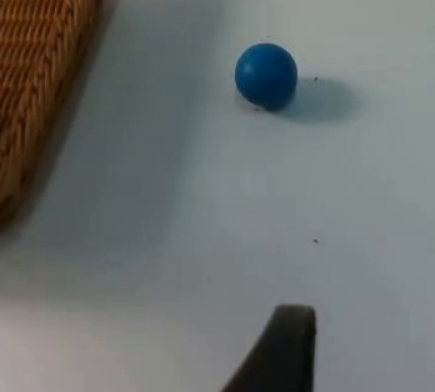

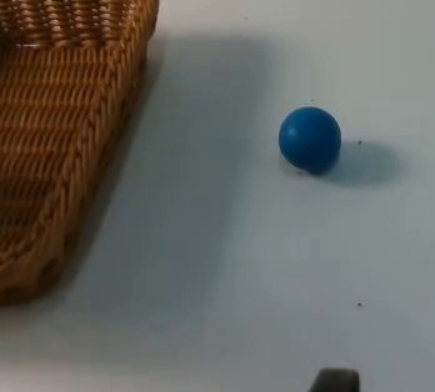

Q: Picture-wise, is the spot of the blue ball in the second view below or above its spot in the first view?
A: Below
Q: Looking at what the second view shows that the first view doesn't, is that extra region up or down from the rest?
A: Up
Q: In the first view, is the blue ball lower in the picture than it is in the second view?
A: No
